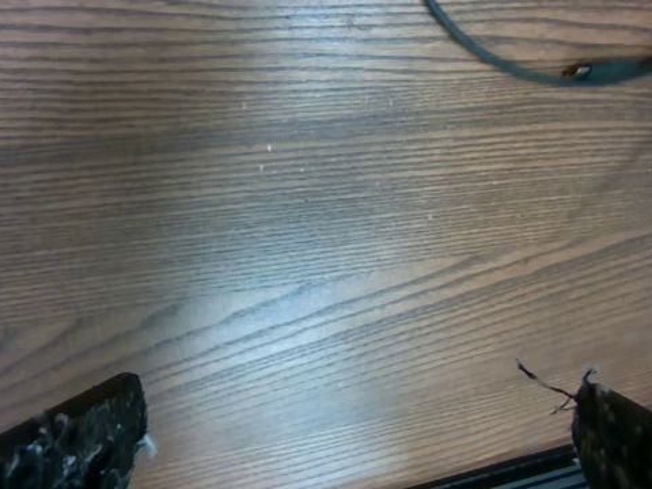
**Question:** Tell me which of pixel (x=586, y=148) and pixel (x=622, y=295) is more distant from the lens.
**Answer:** pixel (x=622, y=295)

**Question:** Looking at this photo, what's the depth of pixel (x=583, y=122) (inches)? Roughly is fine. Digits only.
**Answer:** 9

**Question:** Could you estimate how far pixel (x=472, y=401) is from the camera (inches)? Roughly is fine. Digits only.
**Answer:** 13

